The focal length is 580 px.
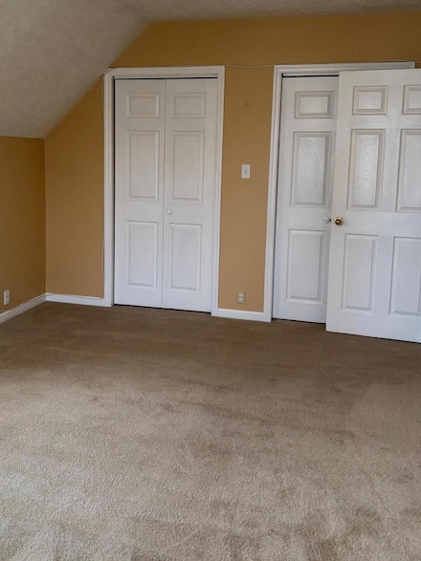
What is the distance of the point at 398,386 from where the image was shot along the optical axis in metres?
3.63

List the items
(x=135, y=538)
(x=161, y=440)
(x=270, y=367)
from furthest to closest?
(x=270, y=367)
(x=161, y=440)
(x=135, y=538)

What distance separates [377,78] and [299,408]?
2.44 metres

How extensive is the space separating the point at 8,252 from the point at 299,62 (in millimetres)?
2751

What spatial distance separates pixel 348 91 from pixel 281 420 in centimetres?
249

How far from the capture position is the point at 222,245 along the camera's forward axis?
486 cm

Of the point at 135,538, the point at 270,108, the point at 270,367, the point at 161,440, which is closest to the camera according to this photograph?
the point at 135,538

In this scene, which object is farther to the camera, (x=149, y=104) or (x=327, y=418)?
(x=149, y=104)

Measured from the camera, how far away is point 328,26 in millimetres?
4354

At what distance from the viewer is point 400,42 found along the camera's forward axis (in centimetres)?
427

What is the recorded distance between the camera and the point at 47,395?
329cm

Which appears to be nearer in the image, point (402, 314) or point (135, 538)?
point (135, 538)

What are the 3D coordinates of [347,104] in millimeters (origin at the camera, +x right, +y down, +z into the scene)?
(1015, -1305, 4251)

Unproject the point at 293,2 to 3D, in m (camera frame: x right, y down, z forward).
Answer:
(0.58, -1.96, 3.96)

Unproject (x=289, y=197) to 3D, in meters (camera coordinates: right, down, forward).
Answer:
(0.64, -0.68, 4.73)

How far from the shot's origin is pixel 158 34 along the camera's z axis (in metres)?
4.62

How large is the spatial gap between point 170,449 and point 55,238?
2.90 meters

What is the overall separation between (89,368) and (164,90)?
7.94 feet

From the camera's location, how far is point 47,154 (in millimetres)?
4981

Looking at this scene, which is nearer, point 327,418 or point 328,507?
point 328,507

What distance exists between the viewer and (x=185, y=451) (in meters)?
2.76

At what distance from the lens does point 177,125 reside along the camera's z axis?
477 centimetres

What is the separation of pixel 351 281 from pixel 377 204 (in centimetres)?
61
